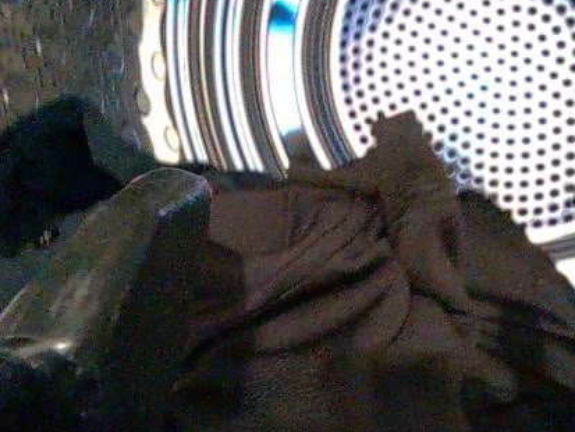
Query: So how far is the point at (471, 24) from the washer drum located at (520, 48)? (in centimeters)
Result: 4.7 cm
Query: Does the washer drum located at (520, 48) lie beyond 70 cm of the camera?
Result: No
Query: I need to know which of the point at (41, 11) and the point at (471, 24) is farther from the camera.
Result: The point at (471, 24)
Query: Find the depth of the point at (507, 144). (in centimeters)
Result: 49.2 cm
Query: What's the distance to the point at (113, 102) from the camera position? (in centimeters)
Result: 46.7 cm
Query: Let me know the depth of the point at (366, 52). (in centimeters)
Result: 50.9 cm
Query: how far between the point at (262, 99) and the point at (167, 138)
(in centimeters)
Result: 9.3 cm
